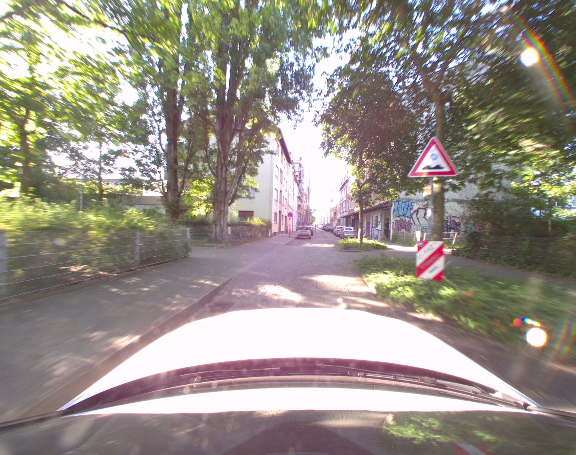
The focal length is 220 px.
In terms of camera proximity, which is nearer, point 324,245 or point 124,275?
point 124,275

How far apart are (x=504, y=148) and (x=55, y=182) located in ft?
71.8

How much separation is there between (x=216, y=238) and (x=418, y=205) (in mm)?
18089

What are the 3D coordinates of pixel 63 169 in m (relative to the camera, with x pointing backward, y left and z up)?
(-16.56, 17.53, 4.27)

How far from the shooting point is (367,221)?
3083 cm

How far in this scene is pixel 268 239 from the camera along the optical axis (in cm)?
1937

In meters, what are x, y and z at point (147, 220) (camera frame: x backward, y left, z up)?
(-6.26, 4.20, 0.17)

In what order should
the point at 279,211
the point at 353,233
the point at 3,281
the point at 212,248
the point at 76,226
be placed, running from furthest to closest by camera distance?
1. the point at 279,211
2. the point at 353,233
3. the point at 212,248
4. the point at 76,226
5. the point at 3,281

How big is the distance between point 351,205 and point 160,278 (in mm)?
42398

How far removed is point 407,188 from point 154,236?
27.9ft

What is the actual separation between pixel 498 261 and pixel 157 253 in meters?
12.6

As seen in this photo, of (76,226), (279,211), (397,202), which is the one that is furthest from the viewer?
(279,211)

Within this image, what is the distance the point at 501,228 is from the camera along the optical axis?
9.62 metres

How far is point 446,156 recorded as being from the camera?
409cm

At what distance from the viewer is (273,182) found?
77.7ft

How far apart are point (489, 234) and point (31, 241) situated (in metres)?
15.0

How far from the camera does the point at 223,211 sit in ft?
44.9

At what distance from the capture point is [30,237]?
3.87 m

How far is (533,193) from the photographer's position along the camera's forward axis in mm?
16836

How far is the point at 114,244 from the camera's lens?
5200mm

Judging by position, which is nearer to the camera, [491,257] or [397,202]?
[491,257]

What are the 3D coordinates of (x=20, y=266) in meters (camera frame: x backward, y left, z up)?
(-3.69, 4.65, -0.67)

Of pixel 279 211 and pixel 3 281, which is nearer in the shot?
pixel 3 281
